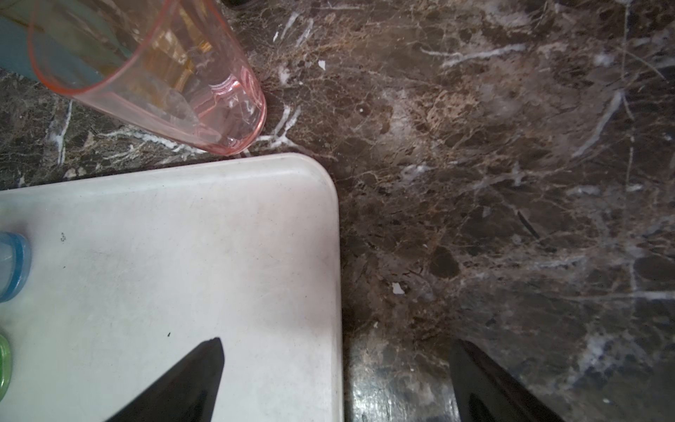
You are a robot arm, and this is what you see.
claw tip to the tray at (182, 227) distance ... 6.0 inches
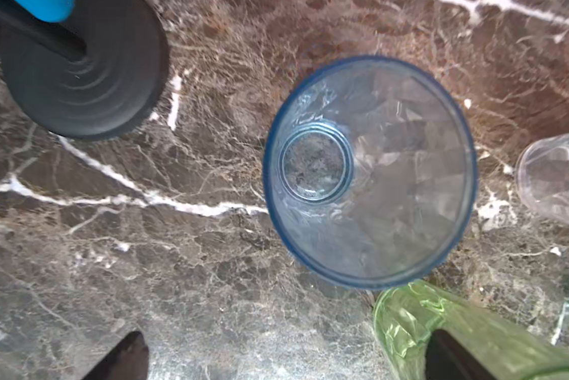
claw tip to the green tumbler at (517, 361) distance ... 4.4 inches
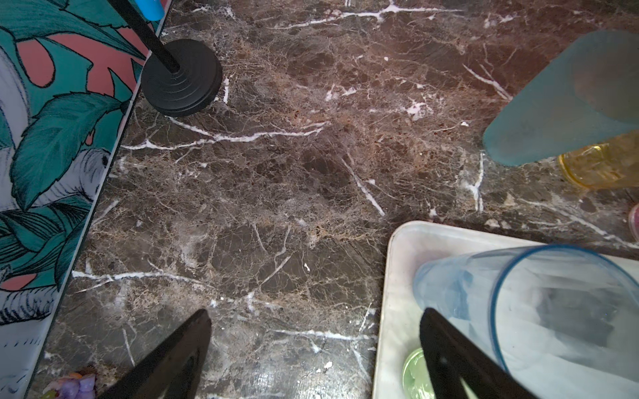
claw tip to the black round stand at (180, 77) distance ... 13.5 inches
